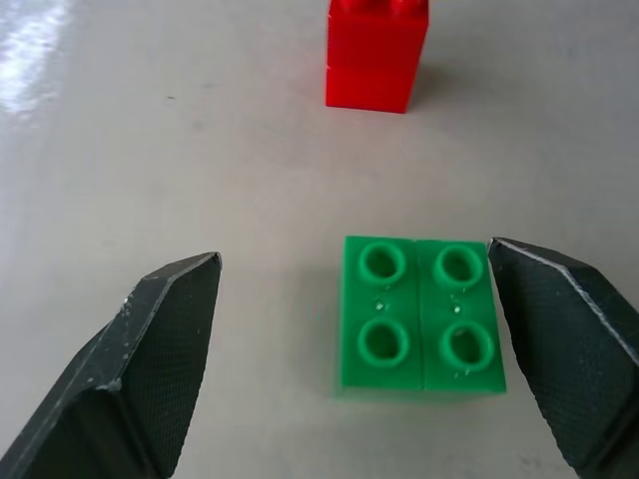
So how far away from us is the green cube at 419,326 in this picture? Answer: about 8 centimeters
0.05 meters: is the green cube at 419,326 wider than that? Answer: no
